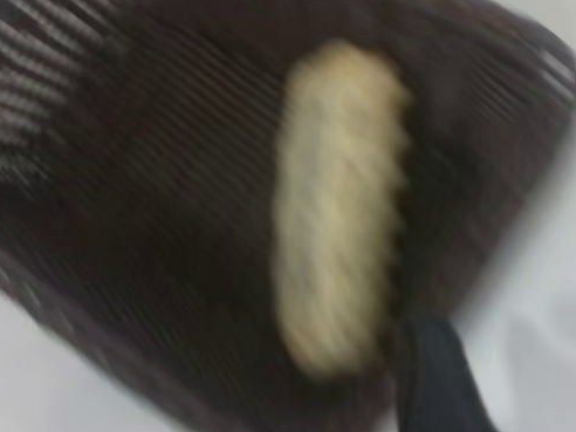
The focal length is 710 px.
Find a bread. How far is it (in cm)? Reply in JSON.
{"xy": [340, 205], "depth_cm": 30.4}
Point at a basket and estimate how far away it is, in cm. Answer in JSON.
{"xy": [135, 194], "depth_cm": 40.7}
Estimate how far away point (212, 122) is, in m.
0.401
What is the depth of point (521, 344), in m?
0.334
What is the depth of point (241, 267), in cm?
37.6
